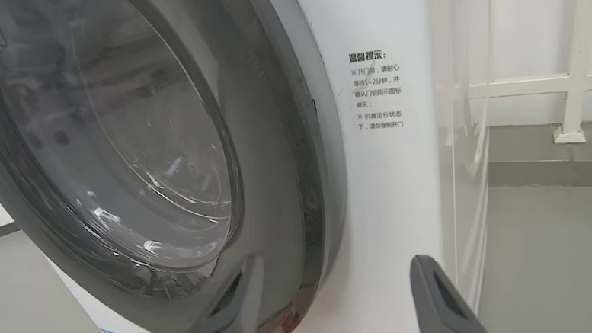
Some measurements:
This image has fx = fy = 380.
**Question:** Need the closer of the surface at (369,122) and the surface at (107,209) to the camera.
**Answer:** the surface at (369,122)

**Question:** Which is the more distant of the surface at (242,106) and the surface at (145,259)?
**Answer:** the surface at (145,259)

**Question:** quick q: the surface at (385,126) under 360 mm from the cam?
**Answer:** yes

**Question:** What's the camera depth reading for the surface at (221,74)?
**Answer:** ~238 mm

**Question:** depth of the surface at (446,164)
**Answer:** ~258 mm

